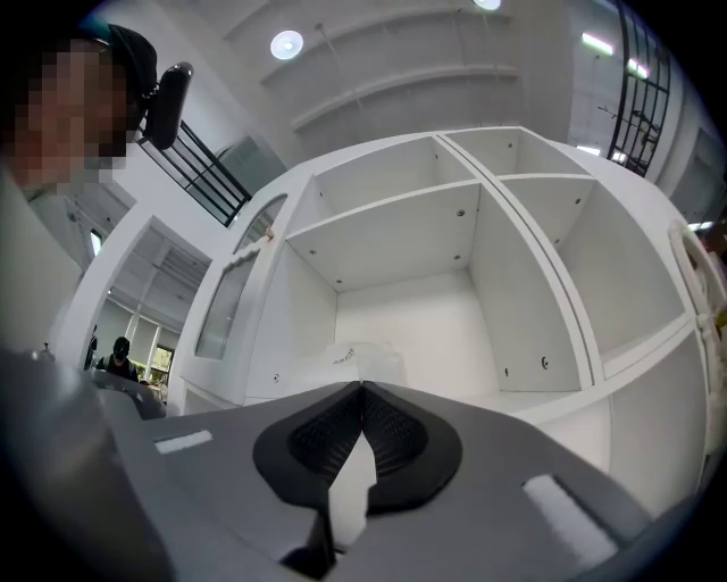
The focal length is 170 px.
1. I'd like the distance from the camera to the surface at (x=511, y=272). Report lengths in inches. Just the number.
8.0
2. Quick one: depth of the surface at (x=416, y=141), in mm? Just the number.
402
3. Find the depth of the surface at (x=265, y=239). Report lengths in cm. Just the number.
35.3
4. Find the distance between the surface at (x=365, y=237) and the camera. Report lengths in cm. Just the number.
34.2
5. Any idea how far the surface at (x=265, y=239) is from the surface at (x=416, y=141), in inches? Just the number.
19.8
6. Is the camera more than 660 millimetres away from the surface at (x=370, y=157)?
no
